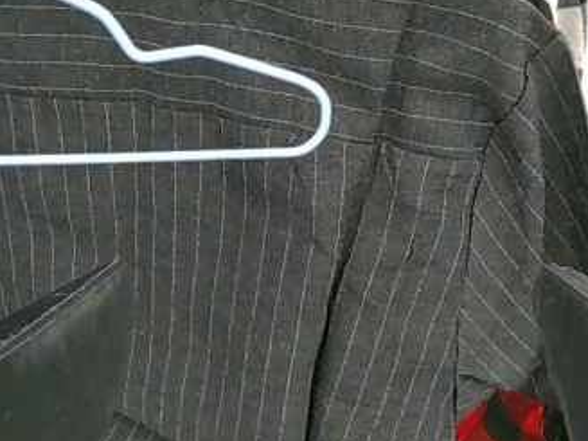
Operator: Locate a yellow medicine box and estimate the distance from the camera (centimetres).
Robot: There isn't a yellow medicine box in this view.
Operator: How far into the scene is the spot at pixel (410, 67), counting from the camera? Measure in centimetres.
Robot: It's roughly 27.1 centimeters from the lens.
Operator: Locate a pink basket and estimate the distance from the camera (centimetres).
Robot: I'd need a view that shows the pink basket, and this one doesn't.
